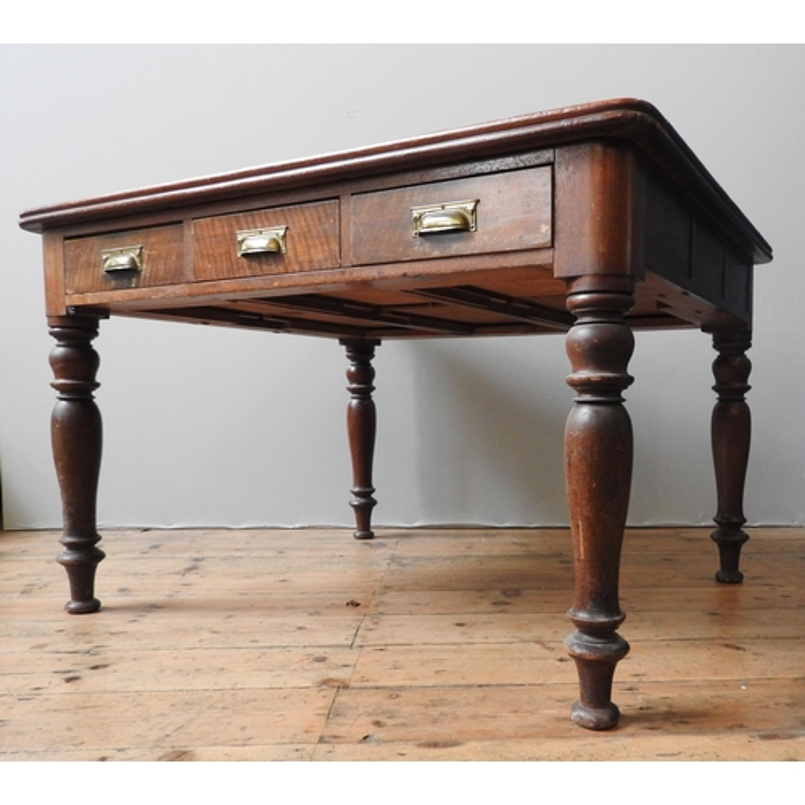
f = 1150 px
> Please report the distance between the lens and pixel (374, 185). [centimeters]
172.7 centimeters
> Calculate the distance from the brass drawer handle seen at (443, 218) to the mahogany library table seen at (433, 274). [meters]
0.084 meters
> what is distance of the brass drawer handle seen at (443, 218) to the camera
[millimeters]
1652 millimeters
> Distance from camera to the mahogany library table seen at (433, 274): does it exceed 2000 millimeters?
Nope
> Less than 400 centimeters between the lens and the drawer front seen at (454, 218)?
Yep
